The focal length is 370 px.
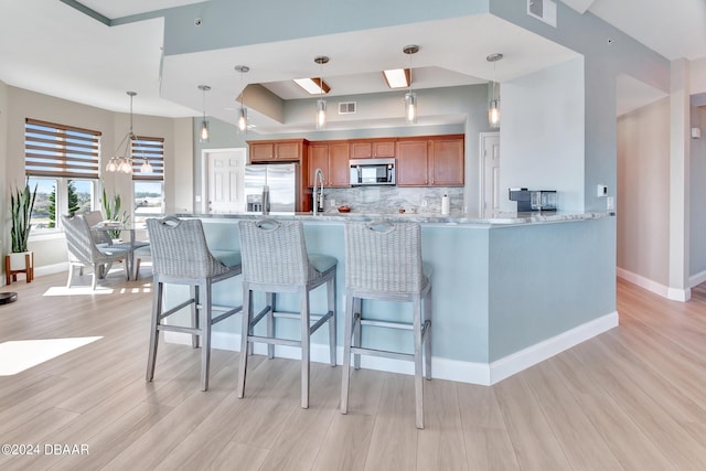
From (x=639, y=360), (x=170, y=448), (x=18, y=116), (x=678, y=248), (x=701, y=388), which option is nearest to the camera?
(x=170, y=448)

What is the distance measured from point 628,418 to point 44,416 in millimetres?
3008

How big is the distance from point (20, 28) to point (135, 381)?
341 cm

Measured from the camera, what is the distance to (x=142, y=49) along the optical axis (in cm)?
374

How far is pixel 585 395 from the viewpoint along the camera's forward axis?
213cm

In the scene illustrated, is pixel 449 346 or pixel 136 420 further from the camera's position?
pixel 449 346

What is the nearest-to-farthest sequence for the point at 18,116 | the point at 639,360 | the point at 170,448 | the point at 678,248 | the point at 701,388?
the point at 170,448, the point at 701,388, the point at 639,360, the point at 678,248, the point at 18,116

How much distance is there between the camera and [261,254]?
6.89 feet

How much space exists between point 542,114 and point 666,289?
2.74 metres

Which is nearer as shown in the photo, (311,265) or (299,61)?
(311,265)

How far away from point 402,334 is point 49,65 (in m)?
5.02

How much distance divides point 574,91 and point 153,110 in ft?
20.9

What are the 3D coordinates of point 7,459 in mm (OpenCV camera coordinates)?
(-1491, 965, 1599)

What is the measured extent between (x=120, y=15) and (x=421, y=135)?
4137 mm

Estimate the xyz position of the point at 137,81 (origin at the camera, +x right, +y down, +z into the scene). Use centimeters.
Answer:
(-281, -201, 484)

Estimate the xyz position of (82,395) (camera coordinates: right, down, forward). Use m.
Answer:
(-1.56, 0.92, 2.13)

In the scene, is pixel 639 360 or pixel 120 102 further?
pixel 120 102

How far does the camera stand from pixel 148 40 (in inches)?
138

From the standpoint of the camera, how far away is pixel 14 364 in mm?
2516

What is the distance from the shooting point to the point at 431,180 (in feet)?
19.2

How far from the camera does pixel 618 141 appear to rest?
503 centimetres

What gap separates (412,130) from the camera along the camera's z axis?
599 centimetres

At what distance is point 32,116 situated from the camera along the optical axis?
5.36 m
